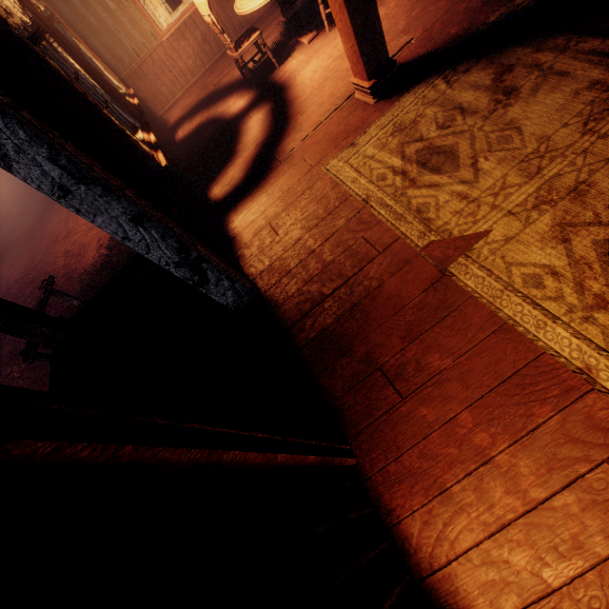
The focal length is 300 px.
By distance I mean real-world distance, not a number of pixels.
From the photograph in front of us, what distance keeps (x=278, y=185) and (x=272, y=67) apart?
2.88 meters

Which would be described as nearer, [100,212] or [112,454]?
[112,454]

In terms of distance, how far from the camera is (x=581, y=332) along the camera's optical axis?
1.61 meters

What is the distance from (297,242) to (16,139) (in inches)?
78.6

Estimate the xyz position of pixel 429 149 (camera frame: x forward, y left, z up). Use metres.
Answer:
(2.62, -1.08, 1.33)

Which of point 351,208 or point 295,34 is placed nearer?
point 351,208

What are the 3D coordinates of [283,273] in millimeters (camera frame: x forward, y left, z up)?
(2869, 202, 291)

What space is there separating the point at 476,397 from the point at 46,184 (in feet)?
8.67

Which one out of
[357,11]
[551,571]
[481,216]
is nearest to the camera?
[551,571]

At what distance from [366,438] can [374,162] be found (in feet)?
7.88

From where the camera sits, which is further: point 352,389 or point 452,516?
point 352,389

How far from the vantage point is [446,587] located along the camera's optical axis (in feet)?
4.81

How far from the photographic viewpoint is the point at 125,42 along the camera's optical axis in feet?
18.7

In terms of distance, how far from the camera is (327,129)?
3498mm

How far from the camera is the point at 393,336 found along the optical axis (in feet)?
6.92

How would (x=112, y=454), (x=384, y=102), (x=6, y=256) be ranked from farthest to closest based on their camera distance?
(x=6, y=256) > (x=384, y=102) > (x=112, y=454)

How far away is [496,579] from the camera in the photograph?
4.59 feet

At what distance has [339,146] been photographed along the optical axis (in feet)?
10.7

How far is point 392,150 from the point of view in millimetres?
2830

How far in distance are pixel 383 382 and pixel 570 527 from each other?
41.4 inches

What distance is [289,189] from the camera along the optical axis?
3.36m

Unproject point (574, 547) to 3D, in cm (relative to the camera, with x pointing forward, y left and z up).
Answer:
(133, -118, -106)

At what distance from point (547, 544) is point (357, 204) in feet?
8.30
